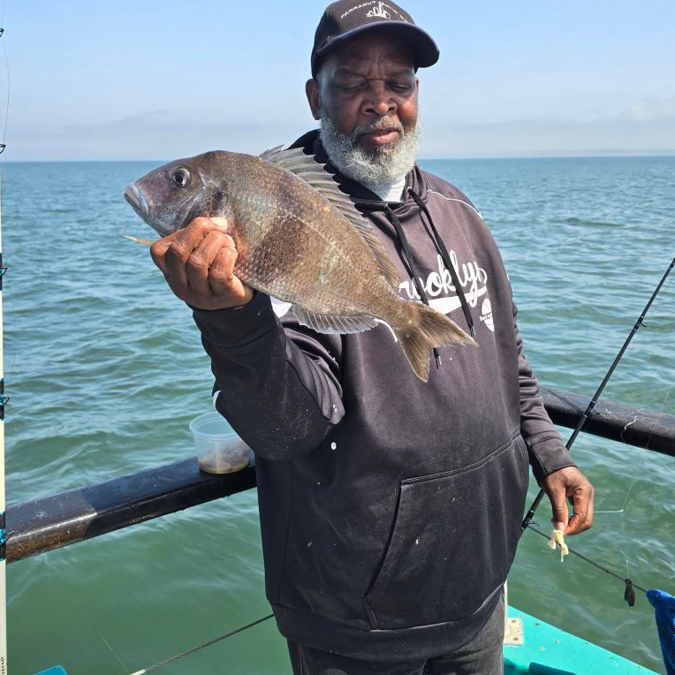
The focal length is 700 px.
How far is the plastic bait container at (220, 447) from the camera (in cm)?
252.3
